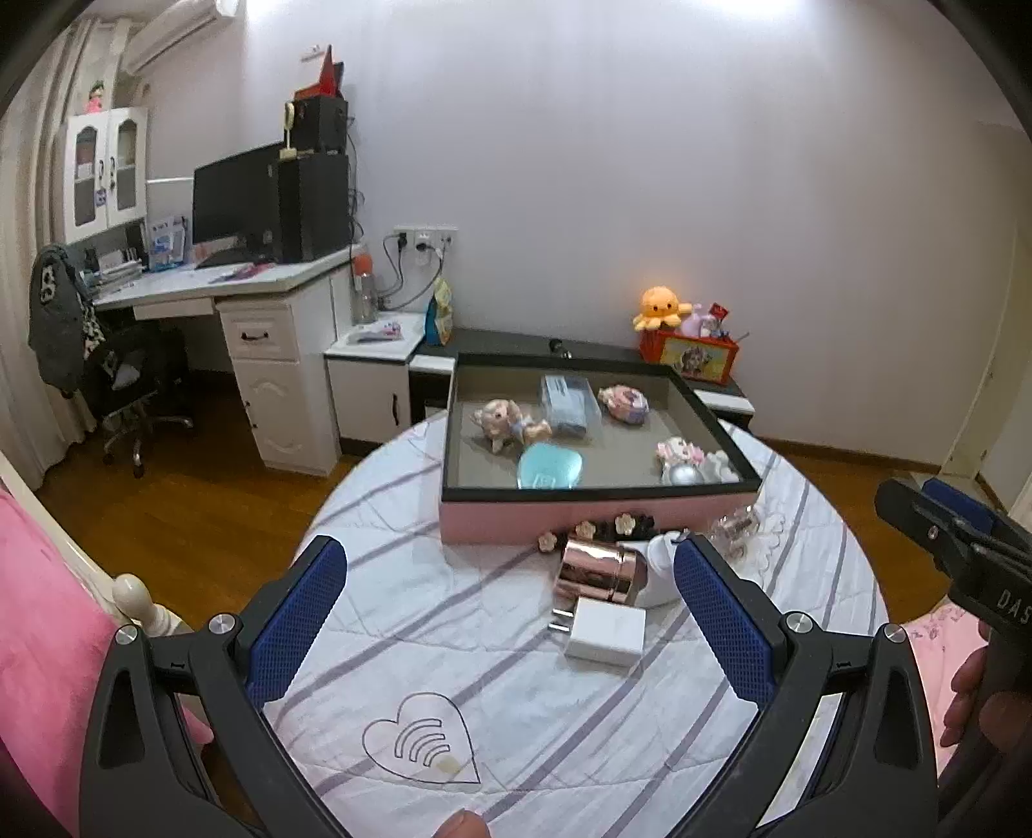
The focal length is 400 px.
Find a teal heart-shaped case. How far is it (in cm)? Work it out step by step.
Position in the image: (550, 468)
Edges: (517, 466), (582, 466)
Size in pixels = 582 - 517 = 65 px
Actual size ~ 5.6 cm
Depth = focal length * actual size / size in pixels = 400 * 5.6 / 65 = 34.5 cm
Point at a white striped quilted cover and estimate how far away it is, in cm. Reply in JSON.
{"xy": [484, 697], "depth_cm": 20.2}
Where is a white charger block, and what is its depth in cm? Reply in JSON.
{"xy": [608, 630], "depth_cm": 22.5}
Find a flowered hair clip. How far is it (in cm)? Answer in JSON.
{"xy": [597, 529], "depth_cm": 29.6}
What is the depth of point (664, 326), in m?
1.268
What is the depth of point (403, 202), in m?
1.286
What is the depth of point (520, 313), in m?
1.488
